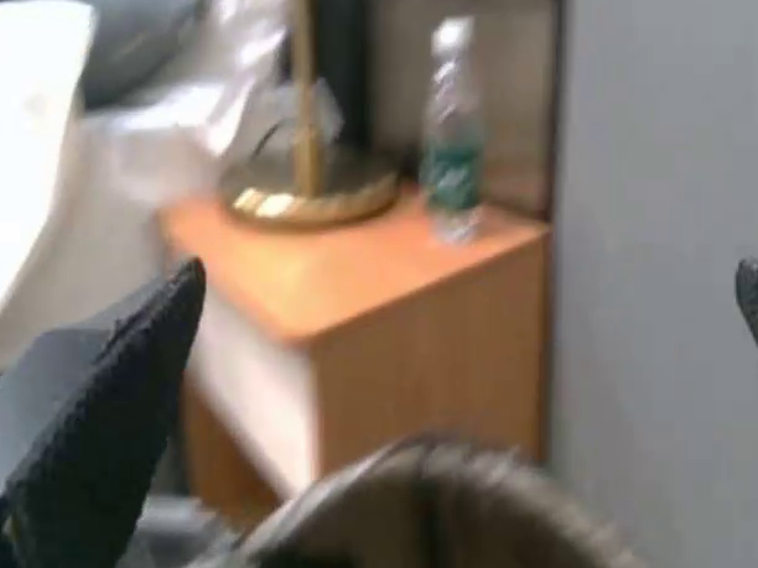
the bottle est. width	6.5 centimeters.
